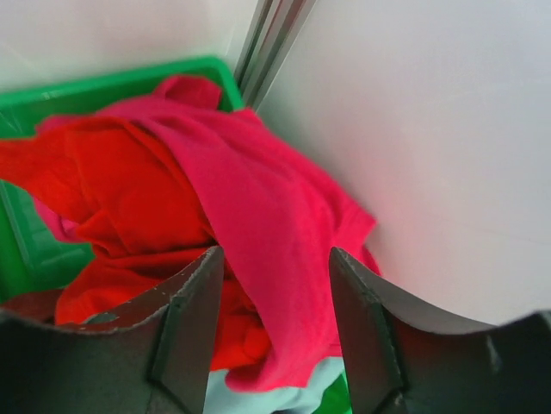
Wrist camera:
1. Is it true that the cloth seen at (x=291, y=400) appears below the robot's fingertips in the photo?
yes
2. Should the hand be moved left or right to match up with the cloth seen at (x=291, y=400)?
right
